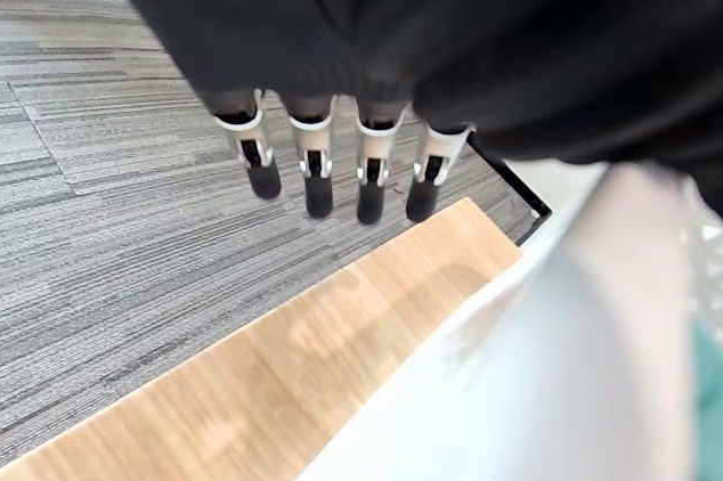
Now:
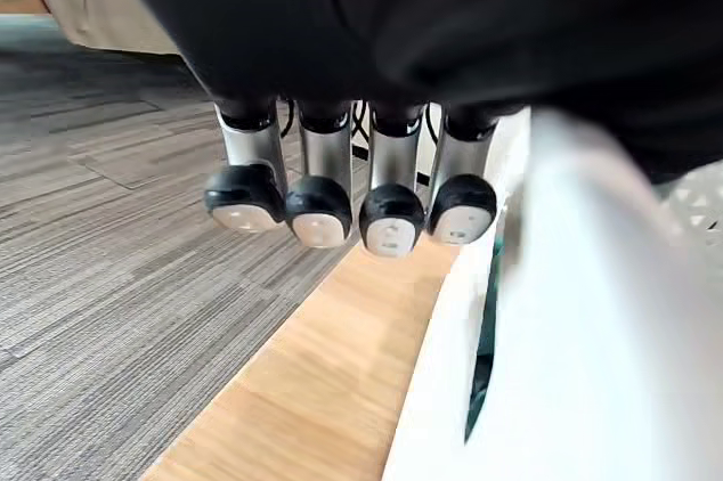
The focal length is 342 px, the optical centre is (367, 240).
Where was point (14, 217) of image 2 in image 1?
[122, 60]
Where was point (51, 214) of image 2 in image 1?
[155, 70]
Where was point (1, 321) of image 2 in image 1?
[85, 152]
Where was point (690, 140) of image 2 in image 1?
on the gripper
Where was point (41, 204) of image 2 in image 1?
[149, 57]
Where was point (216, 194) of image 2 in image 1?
moved
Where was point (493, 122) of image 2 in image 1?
on the gripper
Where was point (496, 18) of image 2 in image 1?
on the gripper
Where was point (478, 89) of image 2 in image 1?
on the gripper
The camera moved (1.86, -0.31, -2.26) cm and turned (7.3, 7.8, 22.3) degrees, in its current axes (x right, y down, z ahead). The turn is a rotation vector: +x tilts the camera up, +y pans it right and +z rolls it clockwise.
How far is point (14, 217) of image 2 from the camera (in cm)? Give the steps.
Match in image 1: (122, 60)
Lens distortion: small
Corrected for the turn = (122, 60) rotated by (-7.3, -7.8, -22.3) degrees = (8, 214)
Disparity in x = 8 - 14 = -6 px, too small to triangulate
Depth by eye ~ 72.3 cm
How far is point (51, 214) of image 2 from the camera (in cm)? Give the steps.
Match in image 1: (155, 70)
Lens distortion: small
Corrected for the turn = (155, 70) rotated by (-7.3, -7.8, -22.3) degrees = (50, 211)
Disparity in y = 211 - 214 = -3 px, too small to triangulate
Depth by eye ~ 75.4 cm
